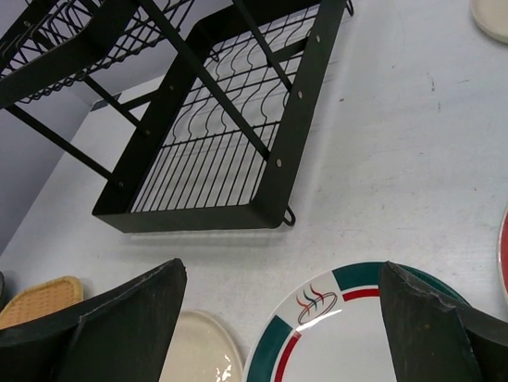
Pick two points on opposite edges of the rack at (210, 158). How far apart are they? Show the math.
True size ≈ 32.6 cm
Opposite edges: (17, 116), (312, 116)
Size in the image = 312 - 17 = 295 px
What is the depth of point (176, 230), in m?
0.46
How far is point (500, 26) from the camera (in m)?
0.38
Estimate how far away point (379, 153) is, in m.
0.39
